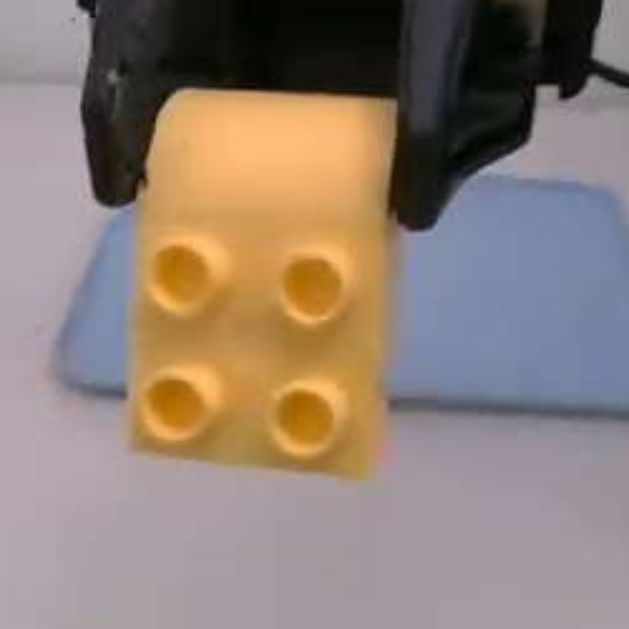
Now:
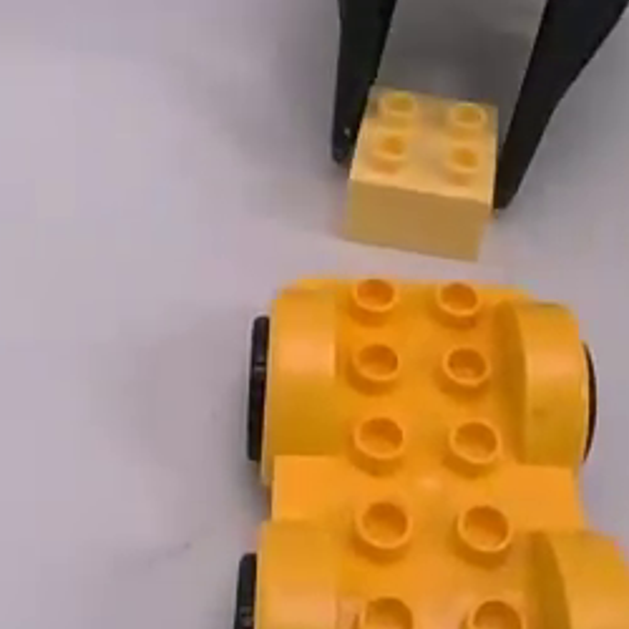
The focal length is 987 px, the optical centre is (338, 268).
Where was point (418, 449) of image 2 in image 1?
out of view
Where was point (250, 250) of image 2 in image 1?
out of view
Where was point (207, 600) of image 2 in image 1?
out of view
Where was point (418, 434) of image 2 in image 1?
out of view
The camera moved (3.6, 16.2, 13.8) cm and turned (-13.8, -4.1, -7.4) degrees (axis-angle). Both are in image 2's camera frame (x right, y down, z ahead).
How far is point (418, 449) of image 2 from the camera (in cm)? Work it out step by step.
In image 1: out of view, so can't triangulate
Depth by eye ≈ 16.8 cm
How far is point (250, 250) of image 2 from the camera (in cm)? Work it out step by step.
In image 1: out of view, so can't triangulate
Depth by eye ≈ 22.4 cm
